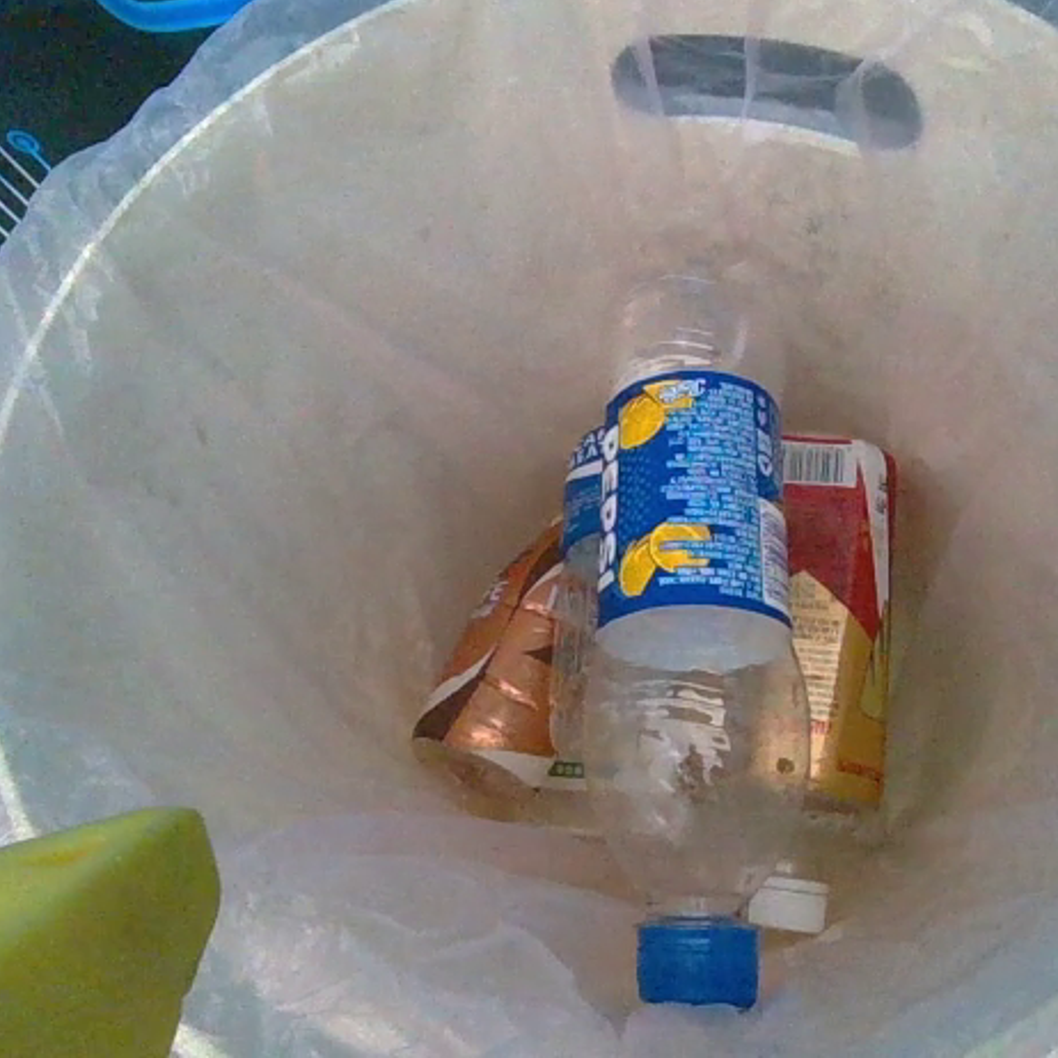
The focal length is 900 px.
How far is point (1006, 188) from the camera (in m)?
0.226
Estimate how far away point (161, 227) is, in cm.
21.9
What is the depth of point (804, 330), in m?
0.330
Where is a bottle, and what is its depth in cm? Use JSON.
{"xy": [695, 692], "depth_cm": 24.7}
